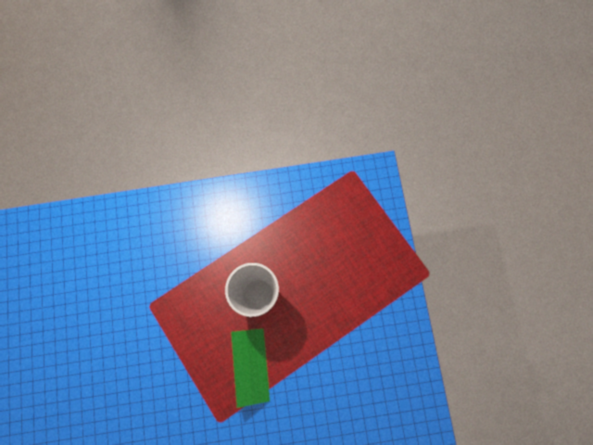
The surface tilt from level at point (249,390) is 34°.
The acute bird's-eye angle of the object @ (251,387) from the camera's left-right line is 84°.
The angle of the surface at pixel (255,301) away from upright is 90°.
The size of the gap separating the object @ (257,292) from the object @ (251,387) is 31 mm.
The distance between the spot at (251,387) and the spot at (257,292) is 165 mm.
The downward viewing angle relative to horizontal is 77°.
